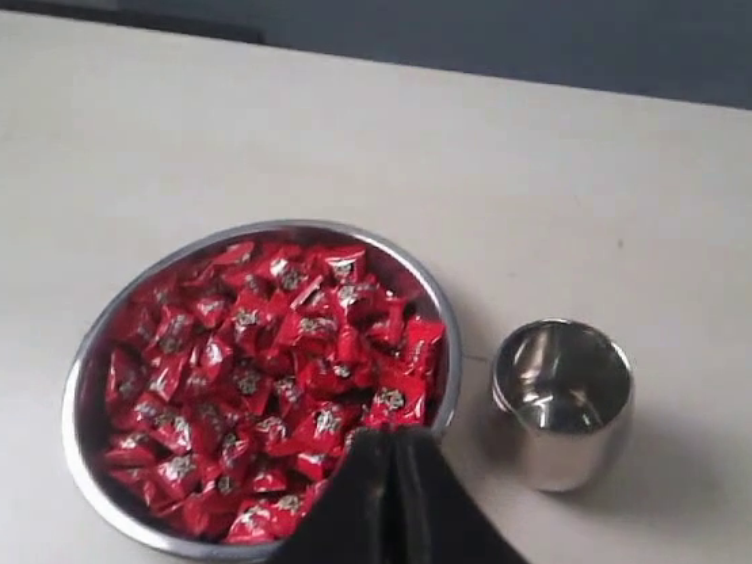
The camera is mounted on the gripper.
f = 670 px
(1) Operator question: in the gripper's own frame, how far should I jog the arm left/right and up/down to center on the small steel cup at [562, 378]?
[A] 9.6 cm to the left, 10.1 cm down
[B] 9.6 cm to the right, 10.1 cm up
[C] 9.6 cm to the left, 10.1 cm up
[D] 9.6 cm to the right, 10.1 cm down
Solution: D
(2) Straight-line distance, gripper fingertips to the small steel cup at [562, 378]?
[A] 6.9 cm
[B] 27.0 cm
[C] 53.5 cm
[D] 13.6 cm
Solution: B
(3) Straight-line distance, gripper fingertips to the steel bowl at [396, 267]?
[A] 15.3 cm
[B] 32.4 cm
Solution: B
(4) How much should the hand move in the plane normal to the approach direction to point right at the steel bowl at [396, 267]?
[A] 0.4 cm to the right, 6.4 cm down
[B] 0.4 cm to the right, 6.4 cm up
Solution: A
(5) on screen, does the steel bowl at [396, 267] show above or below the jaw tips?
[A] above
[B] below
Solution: A
